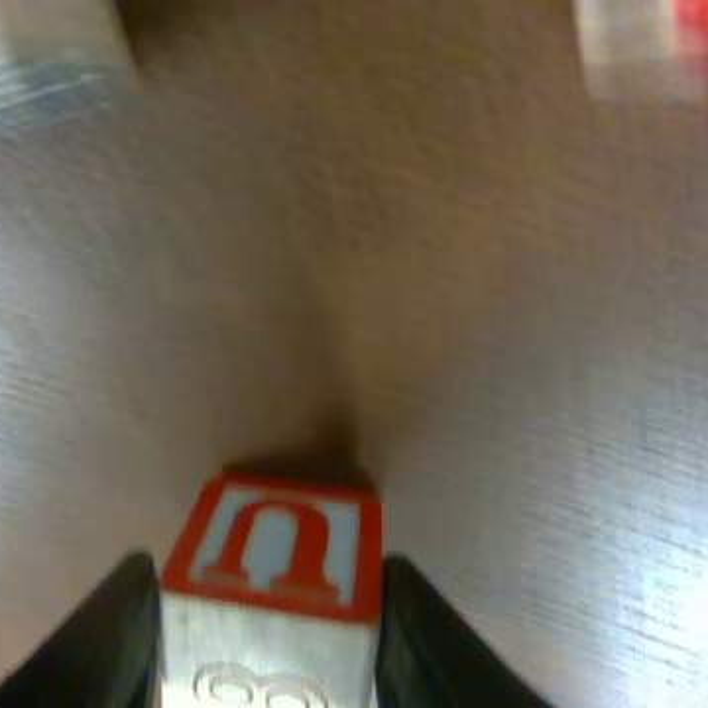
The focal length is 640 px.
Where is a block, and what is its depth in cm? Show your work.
Pixel: (272, 583)
Opposite edges: (162, 591), (380, 591)
Apparent size = 380 − 162 = 218 px
Actual size ≈ 2.9 cm
Depth = focal length × actual size ÷ apparent size = 640 × 2.9 ÷ 218 = 8.5 cm
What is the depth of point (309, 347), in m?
0.099
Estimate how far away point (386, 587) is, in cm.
8.5
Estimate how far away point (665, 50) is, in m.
0.075
